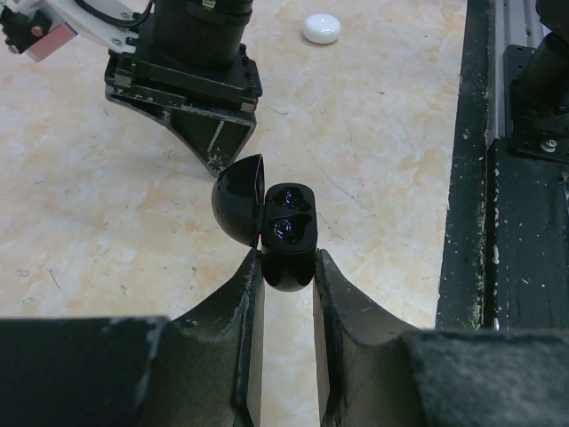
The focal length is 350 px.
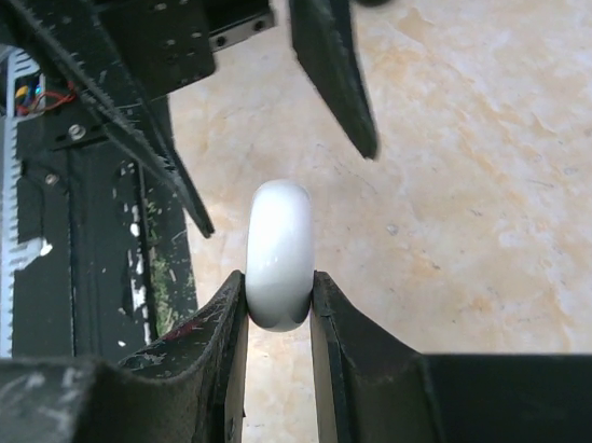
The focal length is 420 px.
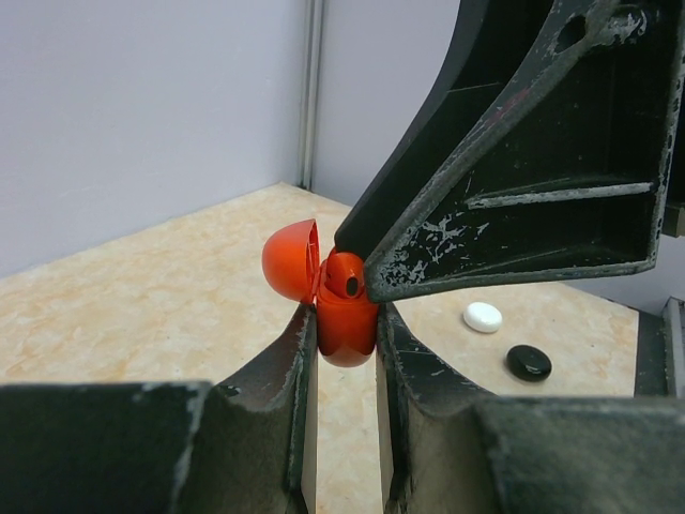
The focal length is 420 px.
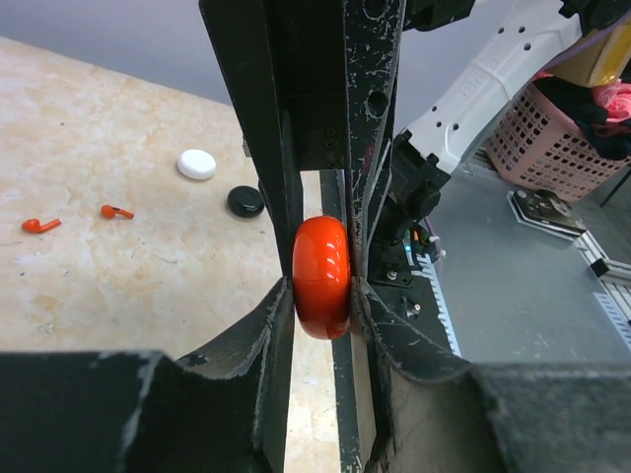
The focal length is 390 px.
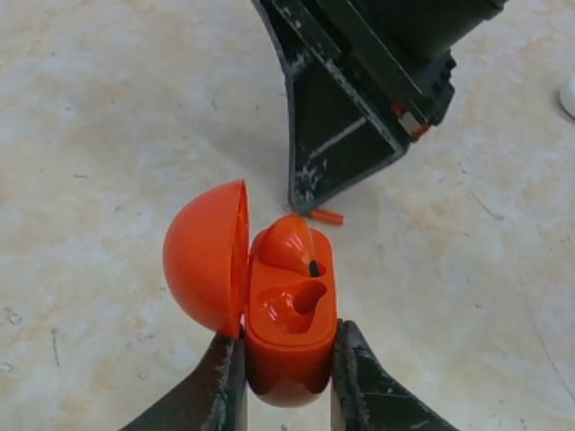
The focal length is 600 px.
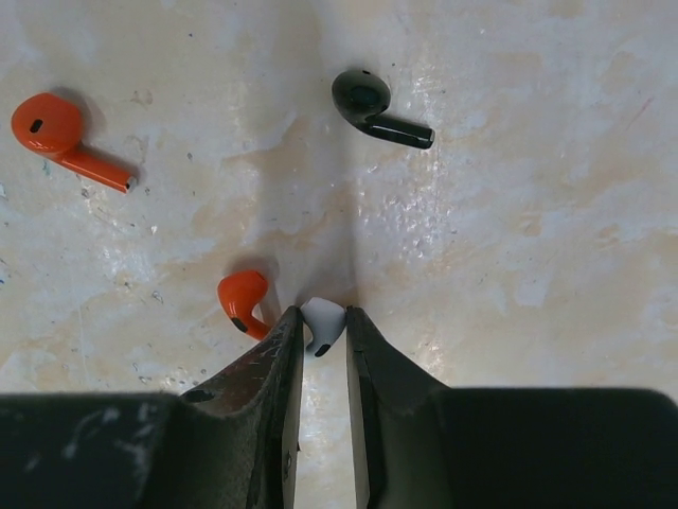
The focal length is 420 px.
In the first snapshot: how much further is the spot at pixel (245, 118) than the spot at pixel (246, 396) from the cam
approx. 159 millimetres

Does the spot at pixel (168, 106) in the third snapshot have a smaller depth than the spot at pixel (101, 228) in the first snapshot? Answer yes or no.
no

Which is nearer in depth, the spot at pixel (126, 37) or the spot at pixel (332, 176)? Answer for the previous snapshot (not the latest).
the spot at pixel (332, 176)

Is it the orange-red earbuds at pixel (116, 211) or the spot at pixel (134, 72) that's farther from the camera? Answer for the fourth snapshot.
the spot at pixel (134, 72)

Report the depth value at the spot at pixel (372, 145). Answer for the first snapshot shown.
approx. 354 millimetres

